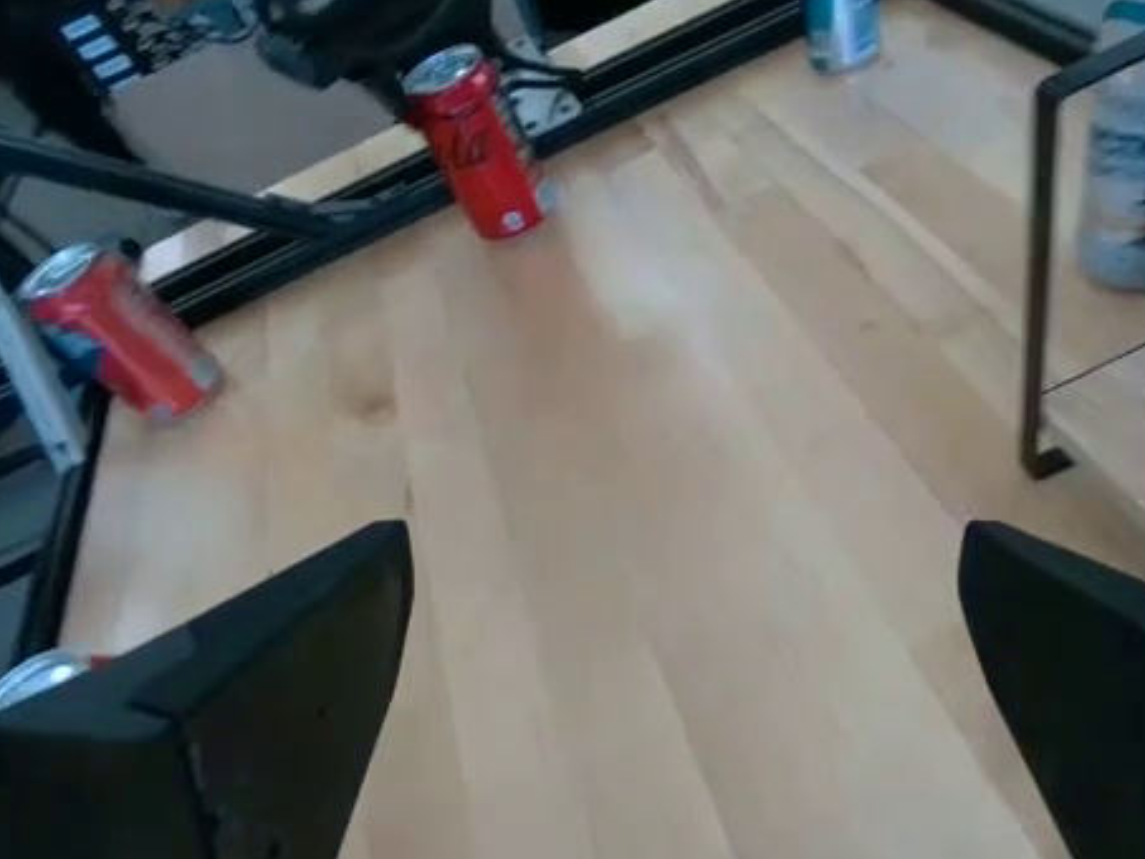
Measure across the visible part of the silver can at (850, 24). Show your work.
Real size ≈ 5.0 cm
Endpoints: (807, 24), (878, 24)
Size in the image = 878 − 807 = 71 px
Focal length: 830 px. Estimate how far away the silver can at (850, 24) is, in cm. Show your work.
Depth = focal length × real size ÷ size in the image = 830 × 5.0 ÷ 71 = 58.5 cm
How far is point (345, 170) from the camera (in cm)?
76.5
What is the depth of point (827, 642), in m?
0.336
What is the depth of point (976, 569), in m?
0.106
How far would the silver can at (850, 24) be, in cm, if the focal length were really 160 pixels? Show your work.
Depth = focal length × real size ÷ size in the image = 160 × 5.0 ÷ 71 = 11.3 cm
